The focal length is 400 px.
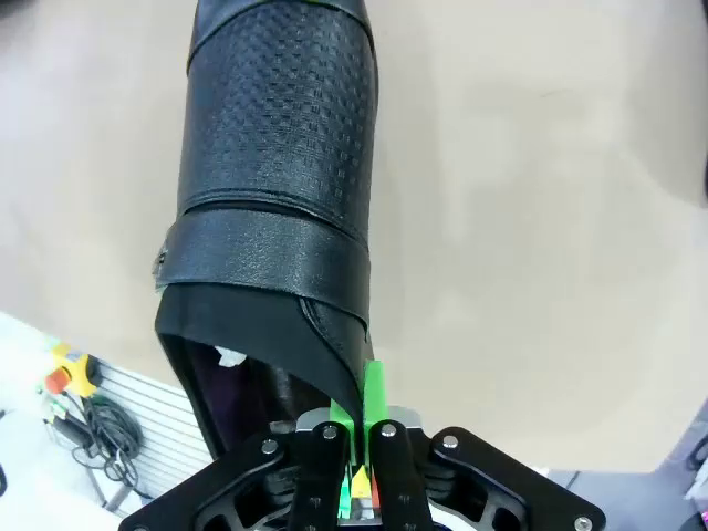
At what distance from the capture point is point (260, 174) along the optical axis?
0.11 m

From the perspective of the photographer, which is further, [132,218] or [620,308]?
[132,218]

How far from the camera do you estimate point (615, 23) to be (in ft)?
0.63

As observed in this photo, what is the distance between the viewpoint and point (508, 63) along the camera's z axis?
221mm

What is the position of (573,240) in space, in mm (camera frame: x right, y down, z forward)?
(156, -23, 255)

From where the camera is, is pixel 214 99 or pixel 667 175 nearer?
pixel 214 99

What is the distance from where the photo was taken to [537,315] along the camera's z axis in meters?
0.28

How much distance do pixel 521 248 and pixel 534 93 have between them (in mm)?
107

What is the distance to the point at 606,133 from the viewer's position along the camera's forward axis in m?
0.22

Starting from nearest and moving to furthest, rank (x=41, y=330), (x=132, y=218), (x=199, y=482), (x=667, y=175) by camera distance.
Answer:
1. (x=199, y=482)
2. (x=667, y=175)
3. (x=132, y=218)
4. (x=41, y=330)

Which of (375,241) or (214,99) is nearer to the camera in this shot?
(214,99)

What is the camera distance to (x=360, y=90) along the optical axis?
12.0 centimetres

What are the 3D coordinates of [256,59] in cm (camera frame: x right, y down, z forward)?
(-3.0, -6.5, 10.8)

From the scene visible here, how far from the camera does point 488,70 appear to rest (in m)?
0.23

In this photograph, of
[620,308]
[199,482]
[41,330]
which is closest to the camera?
[199,482]

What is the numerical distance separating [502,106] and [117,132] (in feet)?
0.99

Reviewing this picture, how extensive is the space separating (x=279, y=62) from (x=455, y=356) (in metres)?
0.26

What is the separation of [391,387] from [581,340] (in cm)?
16.2

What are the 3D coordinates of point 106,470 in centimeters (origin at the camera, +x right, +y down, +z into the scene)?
(-51.3, 41.2, 64.9)

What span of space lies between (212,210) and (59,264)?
0.37 meters

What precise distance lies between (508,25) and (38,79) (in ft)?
1.39

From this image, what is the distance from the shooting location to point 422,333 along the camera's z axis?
0.30 m

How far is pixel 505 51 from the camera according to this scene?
0.22 m
